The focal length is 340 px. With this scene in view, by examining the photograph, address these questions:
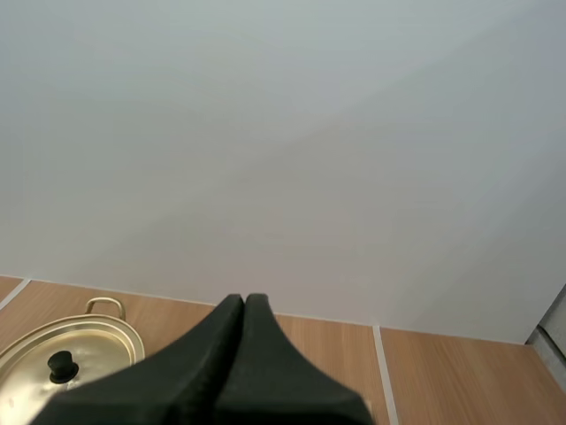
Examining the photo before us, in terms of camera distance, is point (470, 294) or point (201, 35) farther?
point (470, 294)

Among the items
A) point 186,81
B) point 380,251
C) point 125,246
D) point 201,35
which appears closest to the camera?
point 201,35

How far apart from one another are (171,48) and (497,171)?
0.42 meters

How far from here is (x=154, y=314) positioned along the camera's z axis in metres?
0.56

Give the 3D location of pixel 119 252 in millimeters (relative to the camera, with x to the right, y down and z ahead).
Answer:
(-267, 59, 551)

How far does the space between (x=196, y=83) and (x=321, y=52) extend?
149 mm

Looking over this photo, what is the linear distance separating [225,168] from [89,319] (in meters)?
0.27

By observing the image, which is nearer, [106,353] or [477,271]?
[106,353]

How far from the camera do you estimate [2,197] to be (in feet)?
1.68

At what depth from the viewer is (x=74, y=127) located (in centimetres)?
44.5

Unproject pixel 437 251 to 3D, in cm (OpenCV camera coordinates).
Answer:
(22.3, 5.1, 50.0)

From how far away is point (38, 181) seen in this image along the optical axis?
0.49 m

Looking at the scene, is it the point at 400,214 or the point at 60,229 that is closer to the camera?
the point at 400,214

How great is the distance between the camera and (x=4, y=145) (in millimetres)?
465

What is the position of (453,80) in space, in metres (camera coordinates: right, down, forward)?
(0.188, -0.152, 0.380)

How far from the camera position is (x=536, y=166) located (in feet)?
1.39

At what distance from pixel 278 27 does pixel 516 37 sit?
0.25 metres

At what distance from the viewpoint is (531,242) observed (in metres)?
0.48

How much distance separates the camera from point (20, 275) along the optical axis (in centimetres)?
59.8

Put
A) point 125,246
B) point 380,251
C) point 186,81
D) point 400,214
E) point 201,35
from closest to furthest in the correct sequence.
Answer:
point 201,35 < point 186,81 < point 400,214 < point 380,251 < point 125,246

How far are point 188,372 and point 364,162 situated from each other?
1.334 ft

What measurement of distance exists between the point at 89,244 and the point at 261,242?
0.921 ft

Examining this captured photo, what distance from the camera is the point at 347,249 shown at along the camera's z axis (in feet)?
1.68
